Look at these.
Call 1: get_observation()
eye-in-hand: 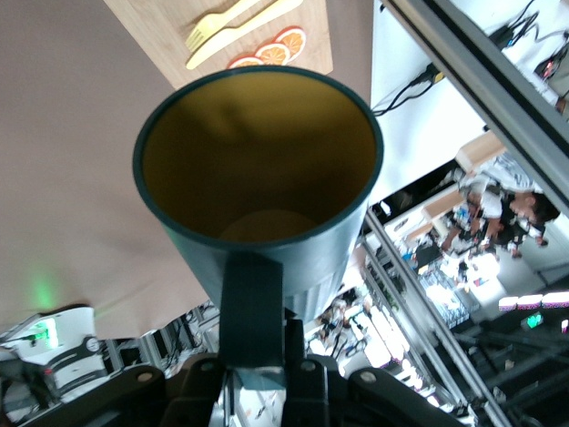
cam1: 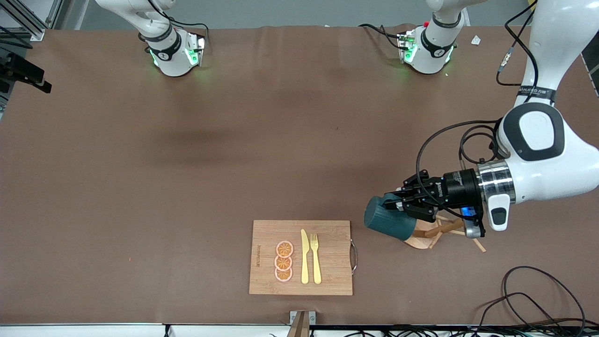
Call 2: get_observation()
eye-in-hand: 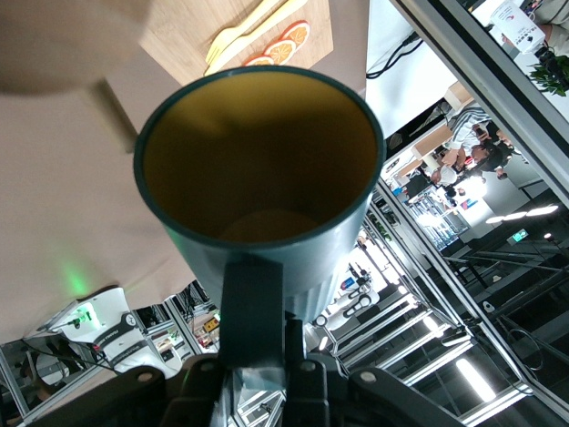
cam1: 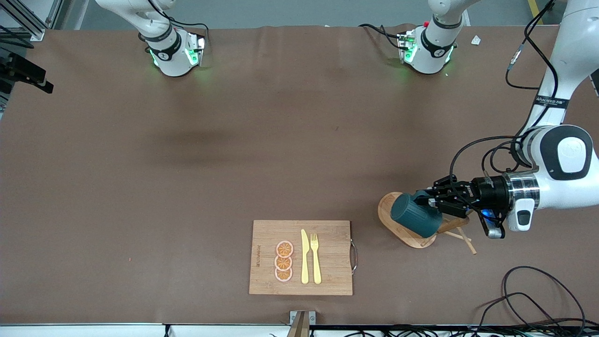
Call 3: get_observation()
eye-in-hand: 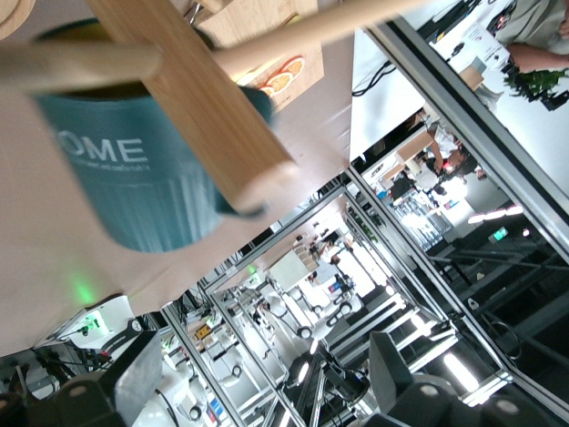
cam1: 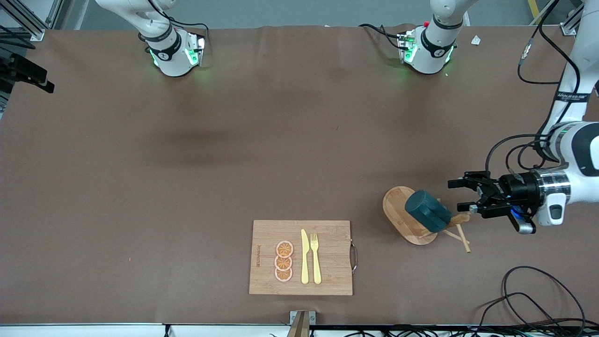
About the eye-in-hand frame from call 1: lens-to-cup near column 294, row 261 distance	4 inches.
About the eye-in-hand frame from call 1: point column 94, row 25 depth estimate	15 inches.
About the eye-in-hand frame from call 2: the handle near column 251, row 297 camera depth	4 inches.
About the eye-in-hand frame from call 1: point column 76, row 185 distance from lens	23 inches.
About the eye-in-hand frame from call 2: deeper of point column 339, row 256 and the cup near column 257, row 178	The cup near column 257, row 178.
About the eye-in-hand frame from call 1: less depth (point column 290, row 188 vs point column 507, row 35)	Point column 290, row 188.
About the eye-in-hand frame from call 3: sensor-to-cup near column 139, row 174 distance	6 inches.
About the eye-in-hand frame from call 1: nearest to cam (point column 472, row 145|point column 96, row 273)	Point column 96, row 273.
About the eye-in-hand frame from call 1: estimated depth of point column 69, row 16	14 inches.
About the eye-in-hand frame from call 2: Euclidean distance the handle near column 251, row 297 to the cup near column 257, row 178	4 inches.
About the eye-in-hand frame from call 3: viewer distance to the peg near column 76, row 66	4 inches.
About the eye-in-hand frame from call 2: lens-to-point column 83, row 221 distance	26 inches.
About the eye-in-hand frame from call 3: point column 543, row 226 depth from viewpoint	18 inches.
